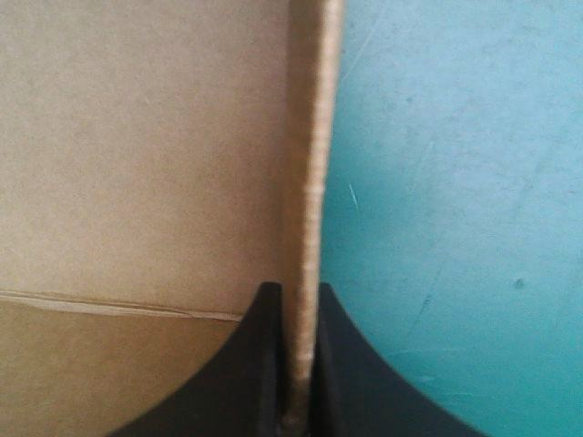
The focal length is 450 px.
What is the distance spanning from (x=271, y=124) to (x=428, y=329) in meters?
0.107

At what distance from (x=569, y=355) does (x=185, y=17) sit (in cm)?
20.2

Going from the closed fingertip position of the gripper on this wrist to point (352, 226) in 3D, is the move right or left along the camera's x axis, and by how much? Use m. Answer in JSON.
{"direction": "right", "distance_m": 0.024}

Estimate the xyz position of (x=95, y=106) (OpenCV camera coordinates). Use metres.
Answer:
(-0.071, -0.033, 0.165)

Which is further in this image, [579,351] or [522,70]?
[579,351]

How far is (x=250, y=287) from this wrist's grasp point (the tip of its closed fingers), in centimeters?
6.2

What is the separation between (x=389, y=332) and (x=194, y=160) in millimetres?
107

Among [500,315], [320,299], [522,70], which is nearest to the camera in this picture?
[320,299]

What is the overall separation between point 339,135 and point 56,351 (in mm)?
139

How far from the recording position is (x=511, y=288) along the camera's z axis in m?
0.183

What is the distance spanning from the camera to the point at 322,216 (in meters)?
0.180

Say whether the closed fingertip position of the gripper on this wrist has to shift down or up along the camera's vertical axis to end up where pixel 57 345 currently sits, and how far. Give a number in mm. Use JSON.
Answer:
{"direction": "down", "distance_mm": 26}

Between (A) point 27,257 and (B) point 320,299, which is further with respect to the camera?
(A) point 27,257

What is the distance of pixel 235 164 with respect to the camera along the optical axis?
0.170m

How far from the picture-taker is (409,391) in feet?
0.237

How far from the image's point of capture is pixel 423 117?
0.169 meters

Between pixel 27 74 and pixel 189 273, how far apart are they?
9.5cm

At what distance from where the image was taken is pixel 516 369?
7.51 inches

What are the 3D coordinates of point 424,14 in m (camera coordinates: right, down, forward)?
(0.048, -0.065, 0.160)

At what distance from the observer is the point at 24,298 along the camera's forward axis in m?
0.188

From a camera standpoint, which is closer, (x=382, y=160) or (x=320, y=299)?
(x=320, y=299)

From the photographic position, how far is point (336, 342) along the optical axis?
8.8 centimetres

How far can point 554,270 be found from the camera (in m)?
0.180

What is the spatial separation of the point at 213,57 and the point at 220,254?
0.075 m

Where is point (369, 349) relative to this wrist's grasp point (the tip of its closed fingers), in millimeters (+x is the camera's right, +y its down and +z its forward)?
(14, -3, -36)

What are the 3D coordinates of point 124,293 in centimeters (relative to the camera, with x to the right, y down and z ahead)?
(-6.8, 3.9, 18.4)

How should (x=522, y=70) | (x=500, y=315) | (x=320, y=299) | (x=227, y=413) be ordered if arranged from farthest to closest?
(x=500, y=315) → (x=522, y=70) → (x=320, y=299) → (x=227, y=413)
